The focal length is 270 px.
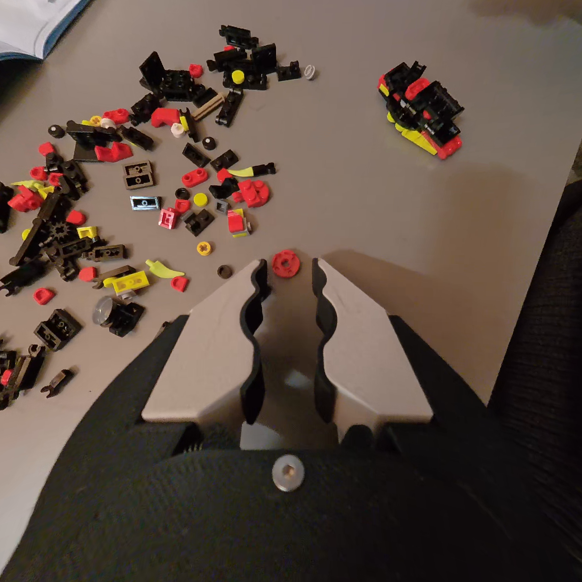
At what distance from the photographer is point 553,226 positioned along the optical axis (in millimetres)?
174

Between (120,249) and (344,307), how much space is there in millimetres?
130

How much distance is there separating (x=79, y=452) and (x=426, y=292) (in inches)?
6.38

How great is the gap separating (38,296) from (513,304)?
0.266 meters

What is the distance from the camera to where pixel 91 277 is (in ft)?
0.495

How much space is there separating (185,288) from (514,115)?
244 mm

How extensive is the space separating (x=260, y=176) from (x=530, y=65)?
8.30 inches

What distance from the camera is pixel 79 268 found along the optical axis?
155 millimetres

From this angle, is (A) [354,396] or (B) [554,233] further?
(B) [554,233]

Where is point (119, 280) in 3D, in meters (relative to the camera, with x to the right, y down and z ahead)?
(-0.091, -0.006, 0.146)

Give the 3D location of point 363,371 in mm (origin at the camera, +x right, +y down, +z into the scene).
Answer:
(20, 22, 75)

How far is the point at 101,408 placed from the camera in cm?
6.6

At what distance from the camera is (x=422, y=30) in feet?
0.635

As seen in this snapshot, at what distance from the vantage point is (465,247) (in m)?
0.164

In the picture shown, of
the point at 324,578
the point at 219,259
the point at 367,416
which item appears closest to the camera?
the point at 324,578

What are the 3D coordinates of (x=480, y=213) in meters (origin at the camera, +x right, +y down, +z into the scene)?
(0.118, -0.049, 0.168)

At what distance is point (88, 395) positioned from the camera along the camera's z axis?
14.3 cm

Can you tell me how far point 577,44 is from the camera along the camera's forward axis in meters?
0.194

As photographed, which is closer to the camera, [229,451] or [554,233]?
[229,451]

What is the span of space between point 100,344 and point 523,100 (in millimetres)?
310

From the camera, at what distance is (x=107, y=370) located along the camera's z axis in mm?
146

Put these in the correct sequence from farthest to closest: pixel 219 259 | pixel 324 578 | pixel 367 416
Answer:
pixel 219 259 → pixel 367 416 → pixel 324 578
